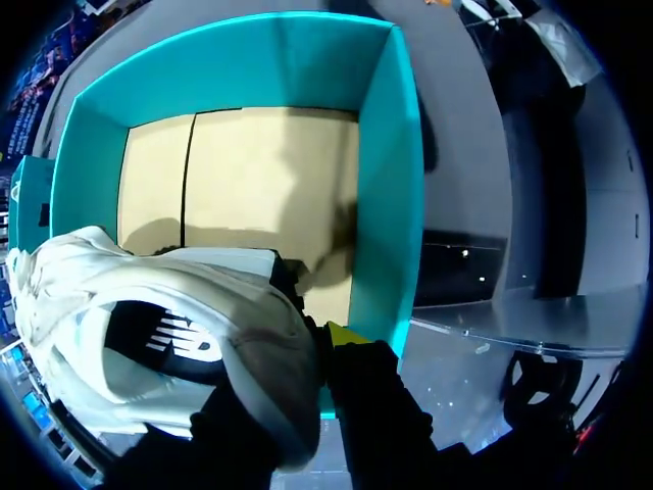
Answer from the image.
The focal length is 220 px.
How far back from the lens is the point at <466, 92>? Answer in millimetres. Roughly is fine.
Approx. 231 millimetres.
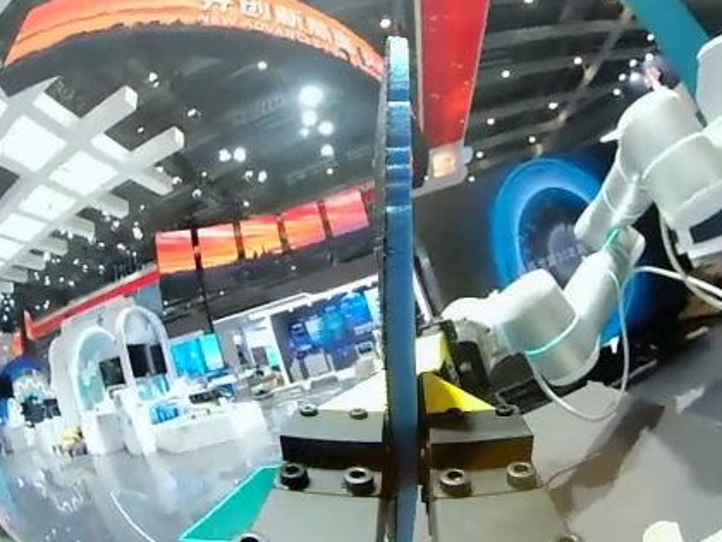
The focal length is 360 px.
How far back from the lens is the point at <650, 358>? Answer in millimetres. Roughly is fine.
Approx. 2341 millimetres.
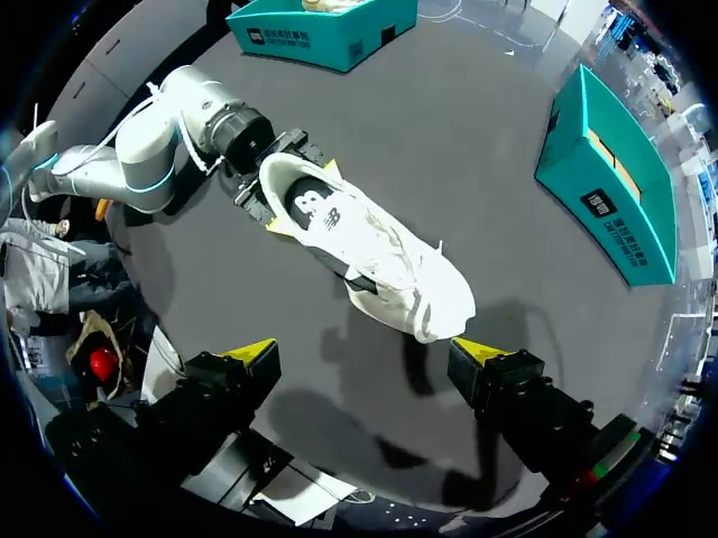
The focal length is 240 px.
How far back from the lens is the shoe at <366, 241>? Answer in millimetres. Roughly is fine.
Approx. 224 millimetres.
